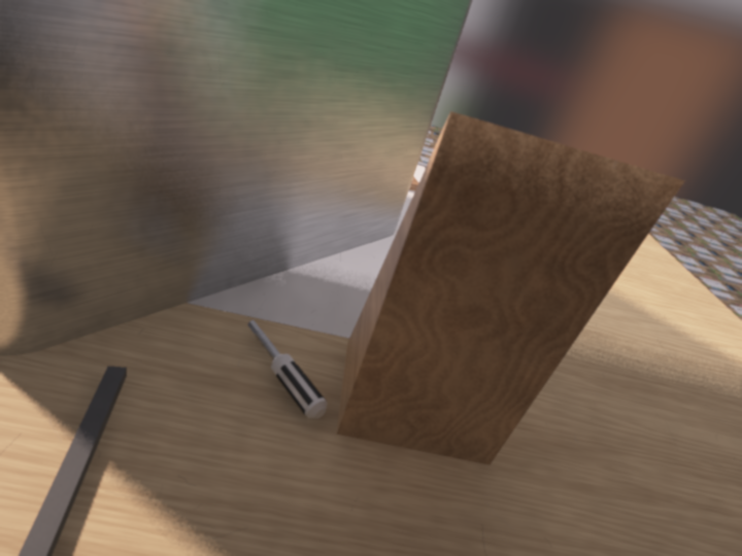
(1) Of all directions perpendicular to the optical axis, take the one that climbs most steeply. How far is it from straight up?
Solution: 32 degrees
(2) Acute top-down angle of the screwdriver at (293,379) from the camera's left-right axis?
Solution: 50 degrees
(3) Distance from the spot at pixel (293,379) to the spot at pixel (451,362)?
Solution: 8.9 centimetres
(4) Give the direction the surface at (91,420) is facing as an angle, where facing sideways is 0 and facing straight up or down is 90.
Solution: 90 degrees
